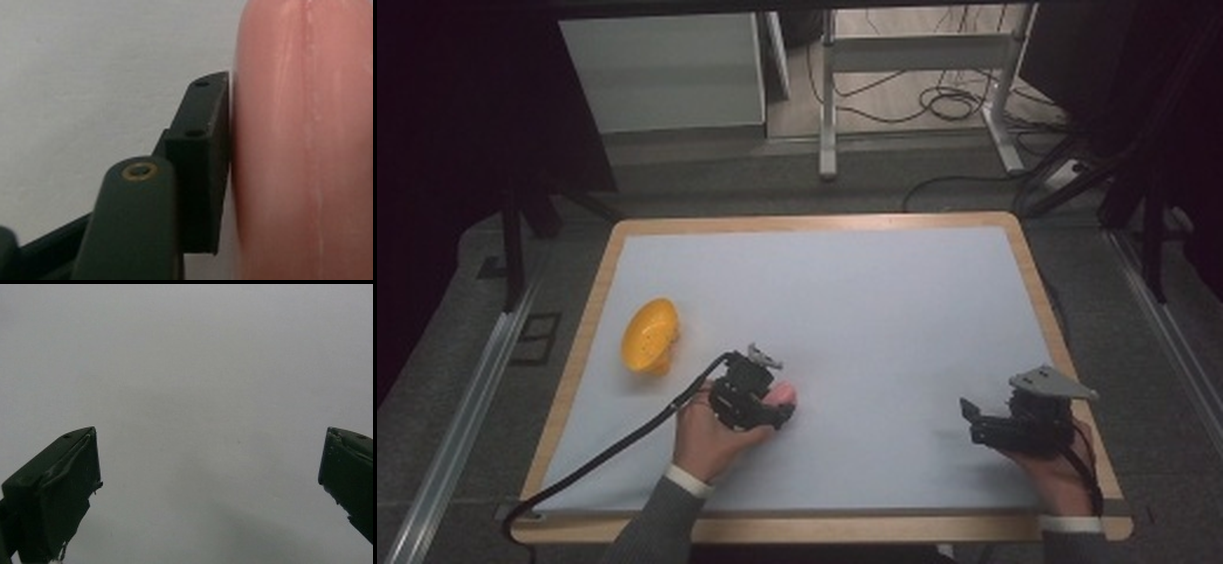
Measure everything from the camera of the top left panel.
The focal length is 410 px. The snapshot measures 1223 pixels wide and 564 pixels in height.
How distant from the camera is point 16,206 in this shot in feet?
0.421

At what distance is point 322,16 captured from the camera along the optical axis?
0.261 ft

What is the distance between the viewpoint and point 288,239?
75 millimetres

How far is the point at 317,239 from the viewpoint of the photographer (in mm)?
73

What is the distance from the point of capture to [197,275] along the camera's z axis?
0.120 meters

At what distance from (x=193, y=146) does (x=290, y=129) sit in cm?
1.9

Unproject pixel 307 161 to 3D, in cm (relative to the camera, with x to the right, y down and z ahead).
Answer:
(2.3, 0.4, 7.6)

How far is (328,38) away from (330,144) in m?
0.022

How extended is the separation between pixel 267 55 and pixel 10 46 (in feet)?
0.292

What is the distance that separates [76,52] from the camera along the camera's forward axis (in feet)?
0.442

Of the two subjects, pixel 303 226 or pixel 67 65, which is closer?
pixel 303 226

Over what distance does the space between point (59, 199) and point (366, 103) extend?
0.090 metres

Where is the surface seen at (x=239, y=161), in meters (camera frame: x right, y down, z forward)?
(0.011, 0.004, 0.085)

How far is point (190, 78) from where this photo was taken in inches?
5.13

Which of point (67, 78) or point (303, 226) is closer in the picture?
point (303, 226)

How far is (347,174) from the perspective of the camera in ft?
0.244

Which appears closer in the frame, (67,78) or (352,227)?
(352,227)

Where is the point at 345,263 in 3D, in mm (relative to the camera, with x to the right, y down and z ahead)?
(29, 23, 71)

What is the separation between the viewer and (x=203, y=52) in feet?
0.431

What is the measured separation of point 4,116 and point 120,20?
44 millimetres
